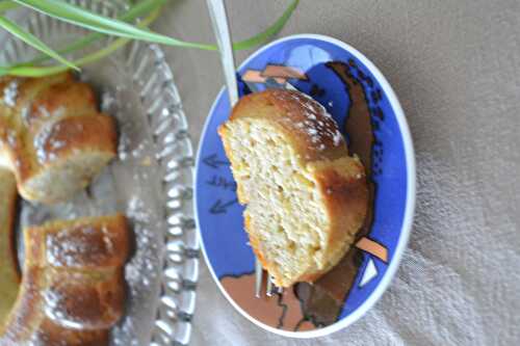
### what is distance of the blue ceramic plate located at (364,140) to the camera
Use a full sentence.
The camera's distance to the blue ceramic plate located at (364,140) comes out to 43.5 centimetres.

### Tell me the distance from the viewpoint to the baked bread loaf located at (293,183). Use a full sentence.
The camera depth at the baked bread loaf located at (293,183) is 43.9 centimetres.

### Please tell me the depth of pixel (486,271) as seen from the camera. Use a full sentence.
The camera depth at pixel (486,271) is 40.8 centimetres.

